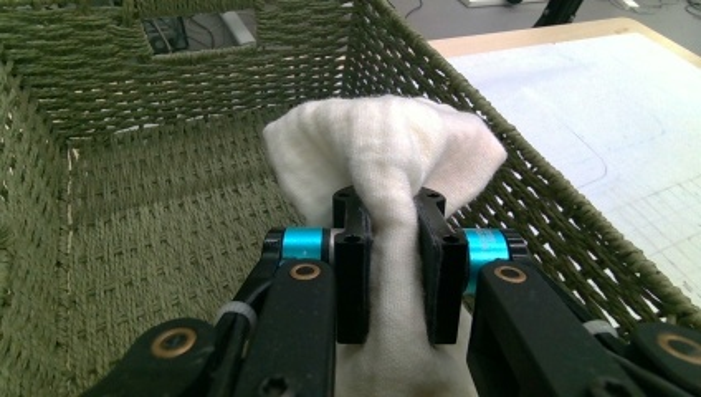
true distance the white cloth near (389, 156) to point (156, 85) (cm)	25.5
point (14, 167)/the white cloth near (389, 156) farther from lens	point (14, 167)
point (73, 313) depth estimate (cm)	21.4
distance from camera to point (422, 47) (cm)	23.7
